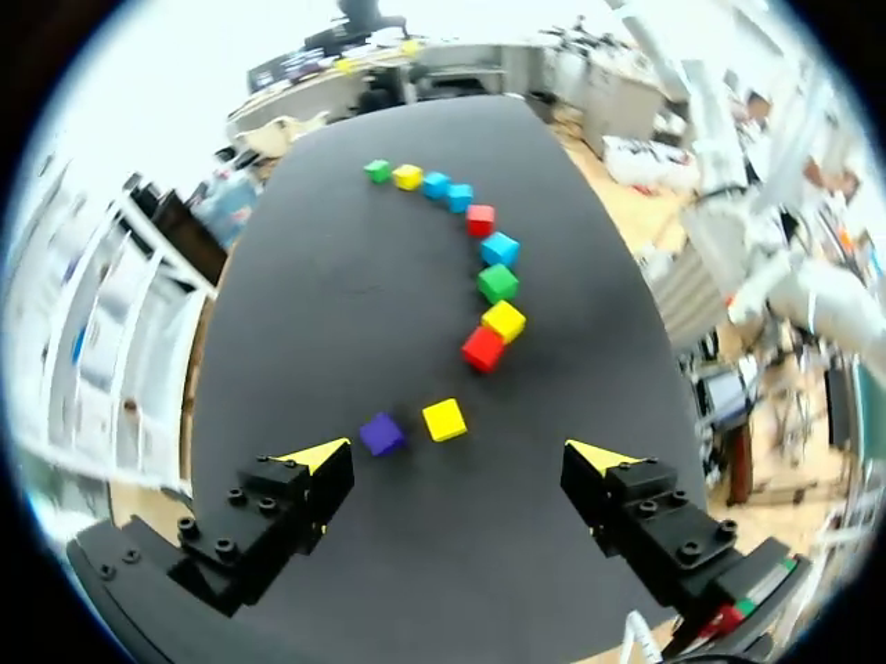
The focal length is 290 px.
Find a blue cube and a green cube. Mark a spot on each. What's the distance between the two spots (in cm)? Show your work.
Blue cube: pixel (500, 249), depth ≈ 33.2 cm
Green cube: pixel (496, 282), depth ≈ 31.3 cm
Difference across the image ≈ 4.5 cm
Depth difference = 33.2 - 31.3 = 1.9 cm
Distance = √(difference across the image² + depth difference²) = √(4.5² + 1.9²) = 4.9 cm
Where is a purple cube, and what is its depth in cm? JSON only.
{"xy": [380, 435], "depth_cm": 25.4}
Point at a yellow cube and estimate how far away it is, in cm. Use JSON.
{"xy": [445, 418], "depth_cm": 25.8}
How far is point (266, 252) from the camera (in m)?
0.417
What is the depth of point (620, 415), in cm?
26.7
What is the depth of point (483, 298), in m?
0.340
